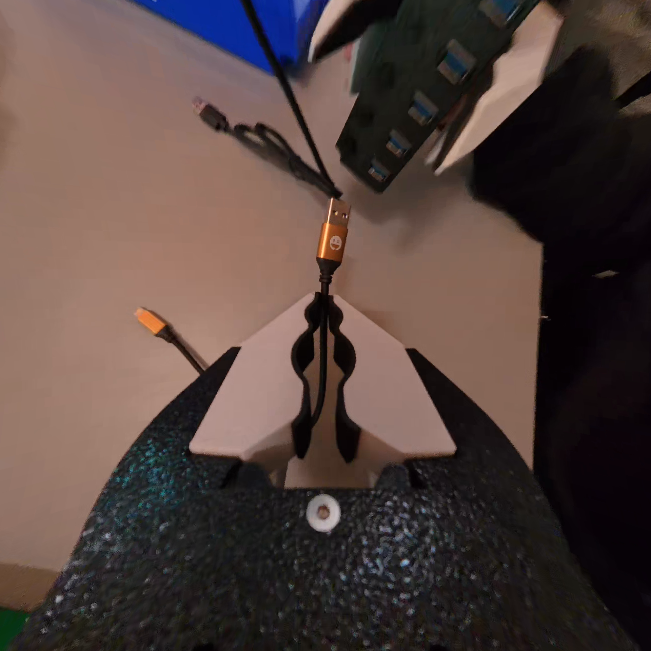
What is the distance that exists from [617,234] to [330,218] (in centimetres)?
33.9

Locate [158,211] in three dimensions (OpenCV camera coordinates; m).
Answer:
(-0.141, -0.096, 0.231)

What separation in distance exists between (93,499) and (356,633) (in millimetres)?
248

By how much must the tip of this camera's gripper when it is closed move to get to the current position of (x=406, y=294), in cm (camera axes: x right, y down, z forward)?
(7.8, -1.6, 11.4)

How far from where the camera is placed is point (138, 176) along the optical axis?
23.2cm

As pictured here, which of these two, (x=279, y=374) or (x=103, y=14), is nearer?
(x=279, y=374)

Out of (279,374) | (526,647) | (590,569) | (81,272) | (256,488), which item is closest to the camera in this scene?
(526,647)

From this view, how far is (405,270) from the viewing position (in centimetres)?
26.9

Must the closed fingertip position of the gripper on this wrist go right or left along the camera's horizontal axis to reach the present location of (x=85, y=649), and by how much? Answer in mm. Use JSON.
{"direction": "left", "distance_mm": 32}

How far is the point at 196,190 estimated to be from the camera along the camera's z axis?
24.0 cm

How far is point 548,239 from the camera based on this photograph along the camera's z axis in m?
0.30

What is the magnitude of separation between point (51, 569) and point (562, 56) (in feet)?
1.40

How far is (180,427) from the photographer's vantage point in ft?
0.23

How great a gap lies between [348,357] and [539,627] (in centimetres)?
7.2

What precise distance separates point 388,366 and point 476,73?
0.14 metres

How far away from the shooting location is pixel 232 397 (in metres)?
0.08

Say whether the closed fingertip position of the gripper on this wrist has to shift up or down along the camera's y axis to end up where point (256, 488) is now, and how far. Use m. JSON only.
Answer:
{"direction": "down", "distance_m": 0.048}

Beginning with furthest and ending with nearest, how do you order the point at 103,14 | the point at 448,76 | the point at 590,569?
1. the point at 590,569
2. the point at 103,14
3. the point at 448,76

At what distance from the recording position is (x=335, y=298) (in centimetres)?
12.7

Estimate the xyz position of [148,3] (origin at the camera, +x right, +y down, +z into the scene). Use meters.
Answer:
(-0.158, -0.288, 0.244)

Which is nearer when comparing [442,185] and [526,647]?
[526,647]

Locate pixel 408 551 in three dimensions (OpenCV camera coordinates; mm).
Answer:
(14, 37, 45)

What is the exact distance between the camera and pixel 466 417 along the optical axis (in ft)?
0.24

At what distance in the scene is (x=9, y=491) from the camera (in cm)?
18.8

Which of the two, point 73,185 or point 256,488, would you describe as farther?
point 73,185

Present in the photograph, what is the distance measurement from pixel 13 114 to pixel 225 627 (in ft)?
1.20

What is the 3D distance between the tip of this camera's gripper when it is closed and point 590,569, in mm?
423
